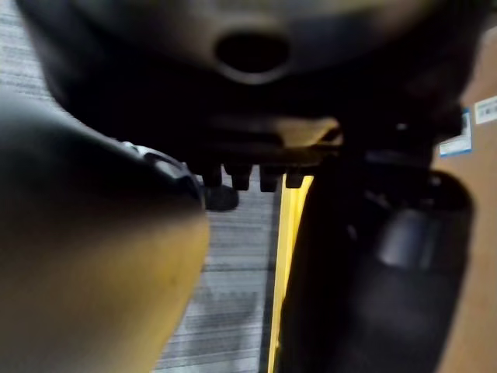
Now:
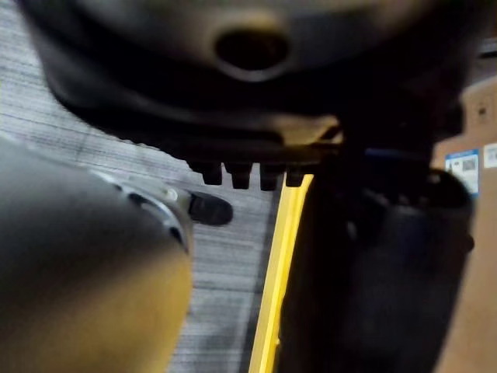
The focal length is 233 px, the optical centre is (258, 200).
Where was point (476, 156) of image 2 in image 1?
[467, 115]
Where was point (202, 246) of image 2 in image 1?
[213, 232]
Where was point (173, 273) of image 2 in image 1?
[195, 234]
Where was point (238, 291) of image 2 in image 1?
[252, 270]
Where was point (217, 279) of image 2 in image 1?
[230, 261]
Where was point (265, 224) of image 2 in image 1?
[272, 207]
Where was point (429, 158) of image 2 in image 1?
on the gripper
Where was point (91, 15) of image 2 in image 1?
on the gripper
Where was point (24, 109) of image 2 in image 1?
hidden
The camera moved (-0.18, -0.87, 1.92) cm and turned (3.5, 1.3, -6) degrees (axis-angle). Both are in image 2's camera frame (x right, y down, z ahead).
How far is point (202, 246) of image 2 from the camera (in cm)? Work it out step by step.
In image 1: (213, 232)
Lens distortion: small
With the camera's turn undone = (213, 232) rotated by (-3.5, -1.3, 6) degrees = (203, 242)
Disparity in y = 242 − 246 = -4 px, too small to triangulate
Depth ≈ 59.2 cm
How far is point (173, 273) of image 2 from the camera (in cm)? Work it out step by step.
In image 1: (195, 234)
Lens distortion: small
With the camera's turn undone = (195, 234) rotated by (-3.5, -1.3, 6) degrees = (185, 242)
Disparity in y = 242 − 273 = -31 px
Pixels from centre = 242 − 200 = 42 px
Depth = (focal length × move down − pixels from centre × move ahead) ÷ disparity = (233 × (-0.87) − 42 × 1.92) ÷ (-31) = (-202.71 − 80.64) ÷ (-31) = -283.35 ÷ (-31) = 9.1 cm
